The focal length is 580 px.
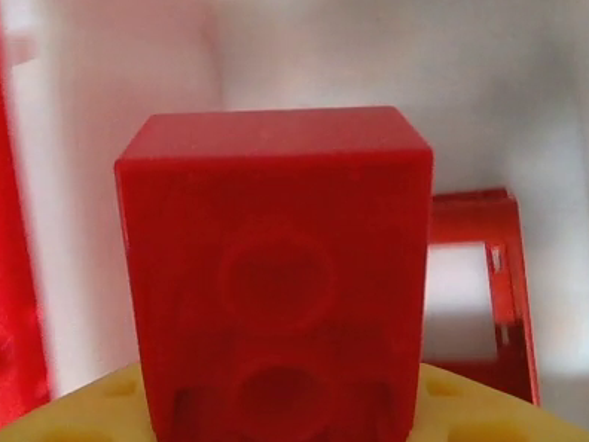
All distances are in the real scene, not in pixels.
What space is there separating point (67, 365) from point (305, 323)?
72 millimetres

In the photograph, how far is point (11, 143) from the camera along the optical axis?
12.2cm

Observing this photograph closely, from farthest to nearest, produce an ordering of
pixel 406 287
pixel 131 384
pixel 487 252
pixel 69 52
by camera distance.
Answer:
pixel 487 252 → pixel 69 52 → pixel 131 384 → pixel 406 287

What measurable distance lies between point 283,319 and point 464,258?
0.112 meters

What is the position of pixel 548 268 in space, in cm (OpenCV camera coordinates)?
(6.8, 1.2, 15.9)

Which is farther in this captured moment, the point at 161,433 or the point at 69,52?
the point at 69,52

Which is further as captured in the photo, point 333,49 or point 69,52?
point 333,49

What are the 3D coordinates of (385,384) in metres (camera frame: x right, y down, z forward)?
(0.010, 0.018, 0.066)

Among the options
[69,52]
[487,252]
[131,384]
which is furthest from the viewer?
[487,252]

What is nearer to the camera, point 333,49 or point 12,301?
point 12,301

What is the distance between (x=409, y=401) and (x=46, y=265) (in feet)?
0.256

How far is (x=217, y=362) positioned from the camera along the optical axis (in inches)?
2.50

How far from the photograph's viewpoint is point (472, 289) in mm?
163

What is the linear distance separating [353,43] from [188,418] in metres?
0.127

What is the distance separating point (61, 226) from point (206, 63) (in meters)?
0.078

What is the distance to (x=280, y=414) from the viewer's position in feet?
0.217

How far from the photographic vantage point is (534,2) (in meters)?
0.150

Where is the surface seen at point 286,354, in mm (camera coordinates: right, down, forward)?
(-1, 14, 63)

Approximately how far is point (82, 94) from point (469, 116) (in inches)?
3.99

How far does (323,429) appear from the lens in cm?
6.7

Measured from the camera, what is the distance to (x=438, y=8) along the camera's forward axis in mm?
157

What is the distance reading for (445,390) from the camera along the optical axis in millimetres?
81

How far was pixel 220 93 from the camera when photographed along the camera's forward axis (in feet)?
0.583
